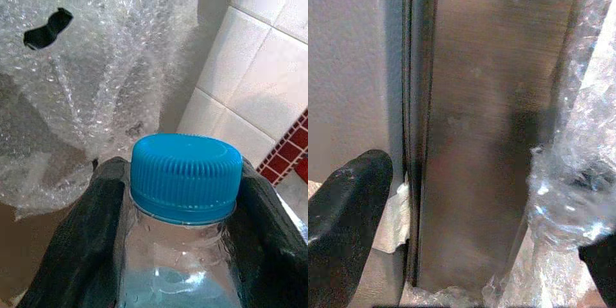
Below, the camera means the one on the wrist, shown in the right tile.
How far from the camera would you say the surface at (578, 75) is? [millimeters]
approximately 74 mm
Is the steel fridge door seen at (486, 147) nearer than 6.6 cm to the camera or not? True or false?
false
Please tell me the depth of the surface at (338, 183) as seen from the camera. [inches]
approximately 2.7 in
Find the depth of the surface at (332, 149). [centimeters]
approximately 10.0 cm
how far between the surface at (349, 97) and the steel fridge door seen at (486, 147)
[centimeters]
approximately 5.1 cm
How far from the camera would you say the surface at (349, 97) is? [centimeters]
approximately 8.7 cm
